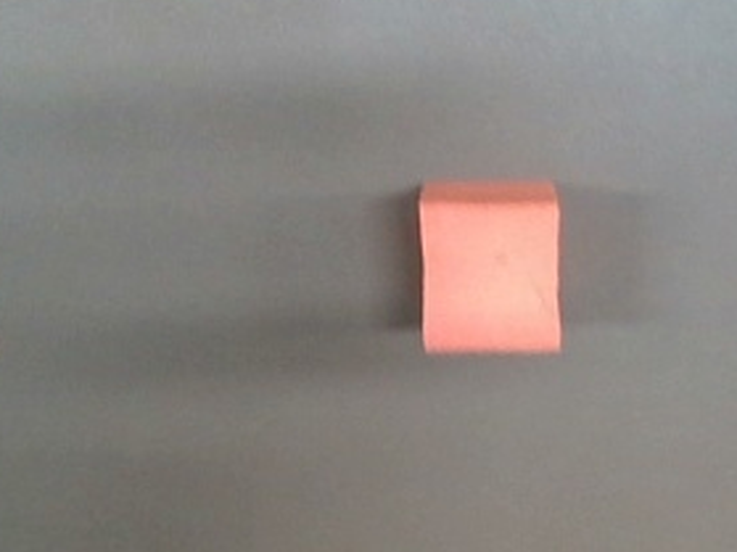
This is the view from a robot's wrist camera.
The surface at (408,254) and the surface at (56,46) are 18.2 centimetres apart.
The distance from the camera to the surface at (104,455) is 53.5 centimetres.
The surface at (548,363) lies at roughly 49.0 centimetres from the camera.
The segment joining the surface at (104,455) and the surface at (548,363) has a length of 22.9 centimetres.
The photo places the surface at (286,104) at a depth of 47.9 centimetres.
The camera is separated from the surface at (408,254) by 48.8 centimetres.
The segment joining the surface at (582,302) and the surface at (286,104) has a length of 16.5 centimetres.
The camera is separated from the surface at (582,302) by 48.1 centimetres.
